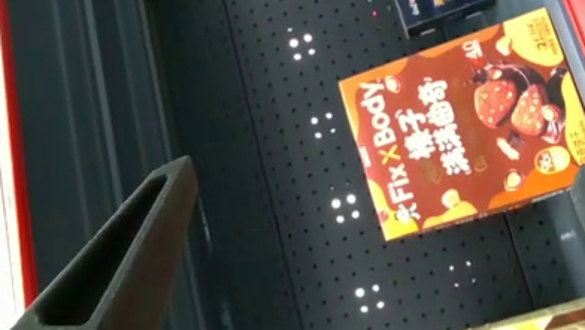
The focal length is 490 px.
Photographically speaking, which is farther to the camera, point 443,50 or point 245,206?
point 245,206

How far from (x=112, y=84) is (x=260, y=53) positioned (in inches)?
7.50

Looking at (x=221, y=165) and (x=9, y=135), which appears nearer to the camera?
(x=9, y=135)

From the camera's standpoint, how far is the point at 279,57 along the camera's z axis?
0.67m

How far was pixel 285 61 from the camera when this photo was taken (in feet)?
2.19

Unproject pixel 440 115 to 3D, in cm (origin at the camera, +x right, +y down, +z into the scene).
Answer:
(11.6, -3.8, 36.9)

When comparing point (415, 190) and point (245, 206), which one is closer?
point (415, 190)

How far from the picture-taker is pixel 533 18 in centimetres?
35.7

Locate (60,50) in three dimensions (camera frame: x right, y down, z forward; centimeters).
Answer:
(-24.8, -12.3, 56.7)

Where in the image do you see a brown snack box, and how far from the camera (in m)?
[475, 123], 0.360 m

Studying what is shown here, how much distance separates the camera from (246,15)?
0.70 meters

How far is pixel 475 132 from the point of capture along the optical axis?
0.36 meters

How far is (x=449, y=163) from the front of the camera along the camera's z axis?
362 mm

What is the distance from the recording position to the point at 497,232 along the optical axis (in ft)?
1.78

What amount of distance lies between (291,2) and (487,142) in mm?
407

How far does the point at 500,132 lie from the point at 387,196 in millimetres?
99

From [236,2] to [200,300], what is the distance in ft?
1.34

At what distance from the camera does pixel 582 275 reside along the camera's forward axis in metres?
0.46
